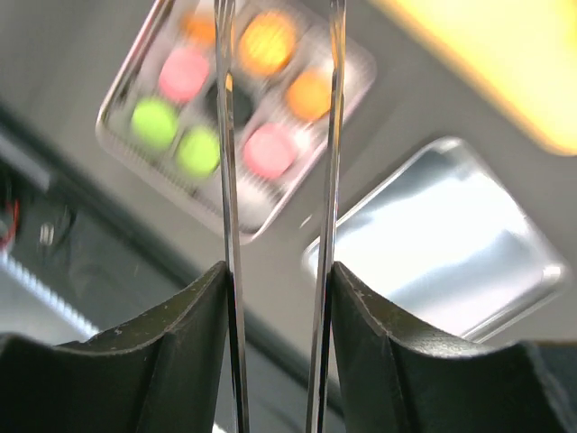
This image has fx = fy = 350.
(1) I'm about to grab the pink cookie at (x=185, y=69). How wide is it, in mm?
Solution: 41 millimeters
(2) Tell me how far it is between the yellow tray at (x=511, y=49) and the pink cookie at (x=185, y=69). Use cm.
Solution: 28.7 centimeters
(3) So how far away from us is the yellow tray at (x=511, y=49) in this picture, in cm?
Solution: 30.2 centimeters
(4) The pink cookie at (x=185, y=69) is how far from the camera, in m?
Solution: 0.318 meters
